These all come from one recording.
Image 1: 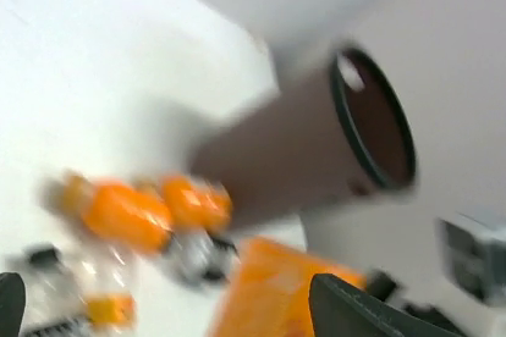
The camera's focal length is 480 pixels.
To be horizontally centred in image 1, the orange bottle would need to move right.
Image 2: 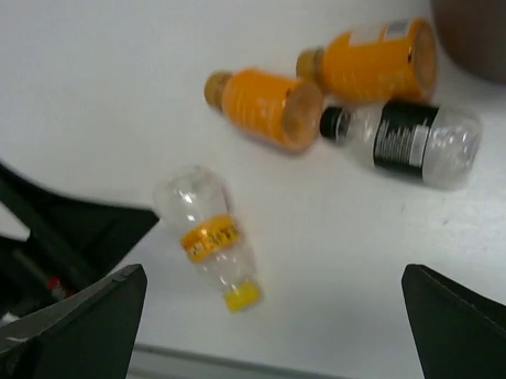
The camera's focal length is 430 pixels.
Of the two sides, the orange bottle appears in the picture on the right.
